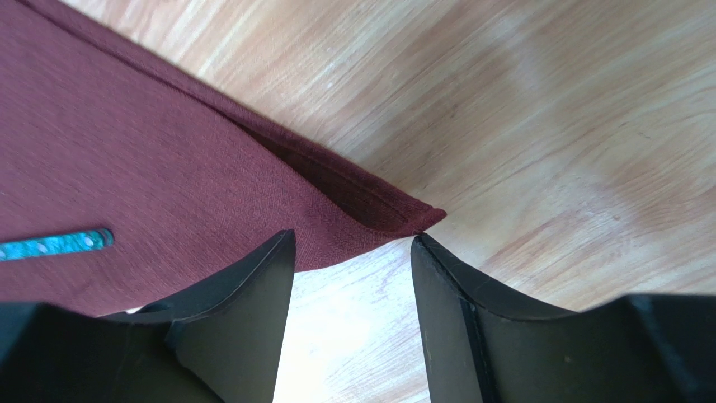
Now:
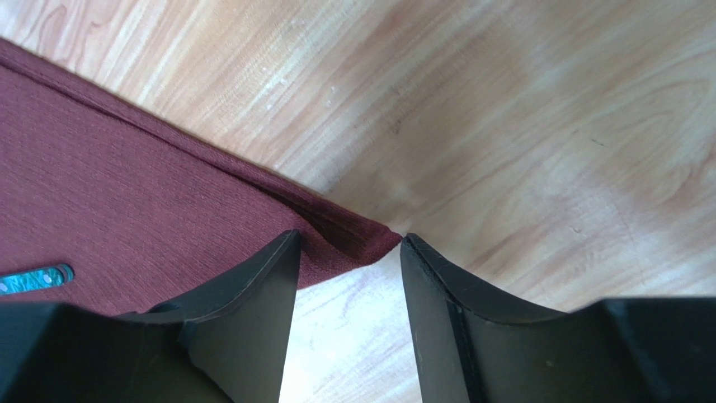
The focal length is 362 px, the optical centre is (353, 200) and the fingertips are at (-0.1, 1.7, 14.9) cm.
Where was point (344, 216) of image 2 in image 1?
[393, 193]
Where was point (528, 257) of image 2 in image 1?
[567, 241]
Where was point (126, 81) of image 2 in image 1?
[188, 53]
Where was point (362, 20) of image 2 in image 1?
[430, 9]
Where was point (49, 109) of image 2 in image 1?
[109, 77]
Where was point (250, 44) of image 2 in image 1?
[317, 25]
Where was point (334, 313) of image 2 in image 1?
[372, 287]
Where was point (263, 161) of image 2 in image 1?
[318, 137]
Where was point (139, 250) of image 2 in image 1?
[181, 218]
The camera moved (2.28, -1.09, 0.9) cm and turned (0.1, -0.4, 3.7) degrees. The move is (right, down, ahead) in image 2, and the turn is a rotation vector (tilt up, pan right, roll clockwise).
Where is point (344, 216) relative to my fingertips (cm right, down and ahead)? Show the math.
In image 1: (393, 193)
Lens distortion: small
Without the rotation = (393, 193) rotated by (-0.1, 0.4, -3.7) degrees = (395, 191)
Disparity in x = 395 - 344 = 51 px
Pixels from centre = 395 - 353 = 42 px
Depth = (focal length × move right - pixels from centre × move ahead) / disparity = (362 × 2.28 - 42 × 0.9) / 51 = (825.36 - 37.8) / 51 = 787.56 / 51 = 15.4 cm
Right of the camera = (x - centre x) × depth / focal length = (344 - 353) × 15.4 / 362 = -0.4 cm
Down from the camera = (y - centre y) × depth / focal length = (216 - 200) × 15.4 / 362 = 0.7 cm
From the fingertips = (right, down, depth) - fingertips = (-0.4, 0.7, 15.4) - (-0.1, 1.7, 14.9) = (-0.3, -1.0, 0.5) cm
If I closed now, would that point be between the fingertips? maybe
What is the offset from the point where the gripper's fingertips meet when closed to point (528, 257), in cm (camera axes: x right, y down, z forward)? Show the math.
In image 1: (567, 241)
Lens distortion: small
Without the rotation = (567, 241) rotated by (-0.1, 0.4, -3.7) degrees = (573, 228)
Disparity in x = 573 - 528 = 45 px
Pixels from centre = 573 - 353 = 220 px
Depth = (focal length × move right - pixels from centre × move ahead) / disparity = (362 × 2.28 - 220 × 0.9) / 45 = (825.36 - 198) / 45 = 627.36 / 45 = 13.9 cm
Right of the camera = (x - centre x) × depth / focal length = (528 - 353) × 13.9 / 362 = 6.7 cm
Down from the camera = (y - centre y) × depth / focal length = (257 - 200) × 13.9 / 362 = 2.2 cm
From the fingertips = (right, down, depth) - fingertips = (6.7, 2.2, 13.9) - (-0.1, 1.7, 14.9) = (6.8, 0.5, -1.0) cm
If I closed now, would that point be between the fingertips? no
